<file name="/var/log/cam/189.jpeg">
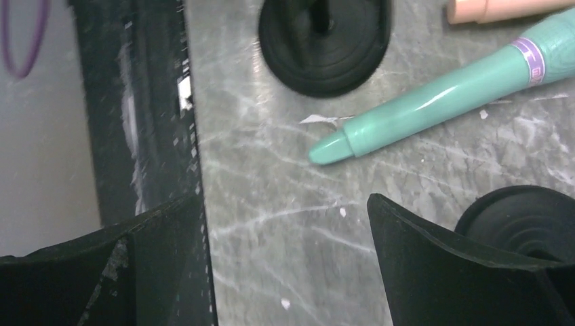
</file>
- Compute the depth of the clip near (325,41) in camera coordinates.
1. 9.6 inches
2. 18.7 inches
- 1
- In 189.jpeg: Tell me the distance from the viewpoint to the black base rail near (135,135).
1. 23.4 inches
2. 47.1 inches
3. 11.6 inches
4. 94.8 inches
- 3
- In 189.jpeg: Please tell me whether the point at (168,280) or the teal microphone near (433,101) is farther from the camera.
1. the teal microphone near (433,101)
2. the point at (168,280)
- 1
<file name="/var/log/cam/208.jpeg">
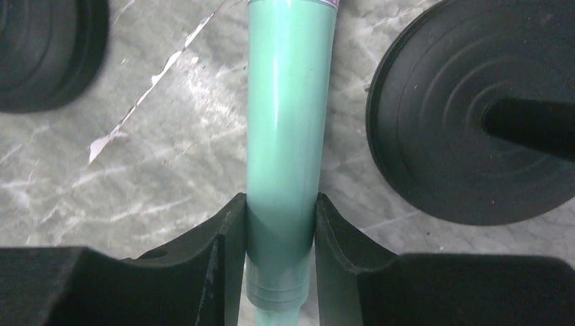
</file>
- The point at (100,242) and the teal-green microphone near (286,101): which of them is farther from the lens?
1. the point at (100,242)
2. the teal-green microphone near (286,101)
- 1
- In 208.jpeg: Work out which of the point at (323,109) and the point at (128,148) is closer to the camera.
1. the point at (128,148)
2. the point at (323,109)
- 2
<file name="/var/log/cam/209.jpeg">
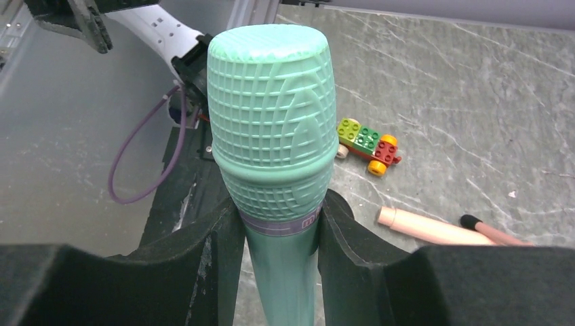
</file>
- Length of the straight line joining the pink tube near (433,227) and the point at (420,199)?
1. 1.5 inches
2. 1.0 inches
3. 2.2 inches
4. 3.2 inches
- 3
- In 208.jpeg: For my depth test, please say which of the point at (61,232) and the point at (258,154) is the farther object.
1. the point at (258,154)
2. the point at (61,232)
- 2
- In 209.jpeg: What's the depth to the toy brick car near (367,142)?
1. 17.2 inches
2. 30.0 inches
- 1
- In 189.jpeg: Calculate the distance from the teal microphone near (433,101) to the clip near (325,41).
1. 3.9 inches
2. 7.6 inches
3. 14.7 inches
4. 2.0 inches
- 1
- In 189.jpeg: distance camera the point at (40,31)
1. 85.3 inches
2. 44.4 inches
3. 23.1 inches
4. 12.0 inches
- 4
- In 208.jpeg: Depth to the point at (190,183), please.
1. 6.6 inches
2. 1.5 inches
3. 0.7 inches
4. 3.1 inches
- 1
